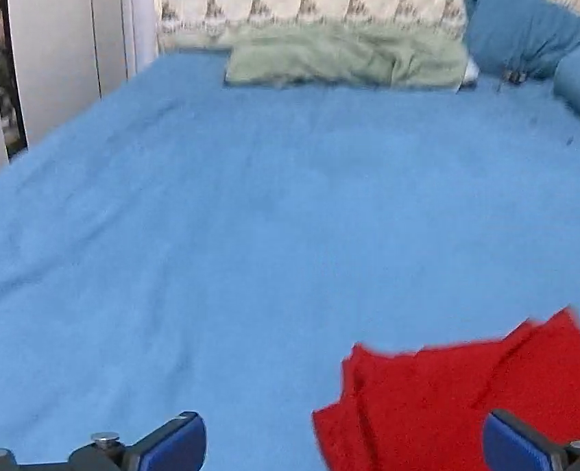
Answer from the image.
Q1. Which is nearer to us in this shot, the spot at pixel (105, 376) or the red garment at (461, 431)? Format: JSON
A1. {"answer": "red garment at (461, 431)"}

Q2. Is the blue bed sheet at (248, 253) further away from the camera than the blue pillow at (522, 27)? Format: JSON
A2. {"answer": false}

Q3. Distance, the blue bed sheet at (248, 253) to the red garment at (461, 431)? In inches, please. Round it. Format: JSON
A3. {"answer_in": 12}

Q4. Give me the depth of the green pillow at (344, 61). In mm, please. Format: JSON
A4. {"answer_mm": 1207}

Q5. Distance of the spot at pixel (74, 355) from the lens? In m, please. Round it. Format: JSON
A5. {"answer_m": 0.39}

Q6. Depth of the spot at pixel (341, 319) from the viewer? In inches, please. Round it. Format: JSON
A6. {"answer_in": 17}

